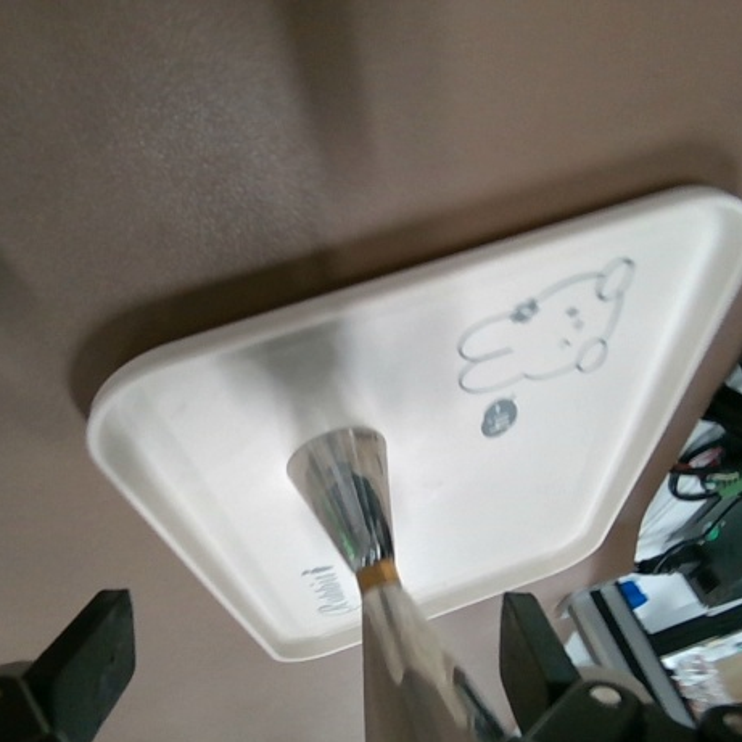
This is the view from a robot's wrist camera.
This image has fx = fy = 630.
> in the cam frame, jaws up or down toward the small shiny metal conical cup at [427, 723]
down
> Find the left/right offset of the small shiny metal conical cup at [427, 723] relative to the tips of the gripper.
right: 29 mm
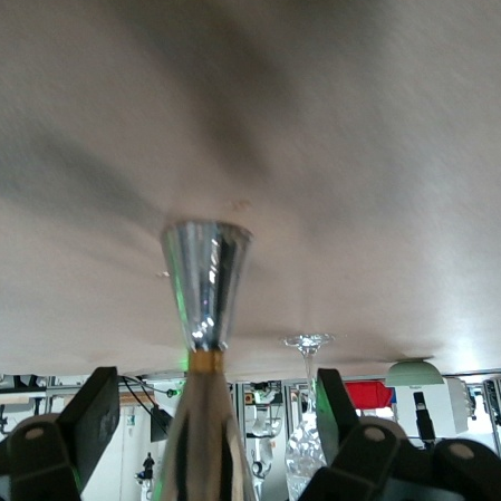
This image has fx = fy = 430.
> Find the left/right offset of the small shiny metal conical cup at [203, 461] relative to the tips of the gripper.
left: 3 mm
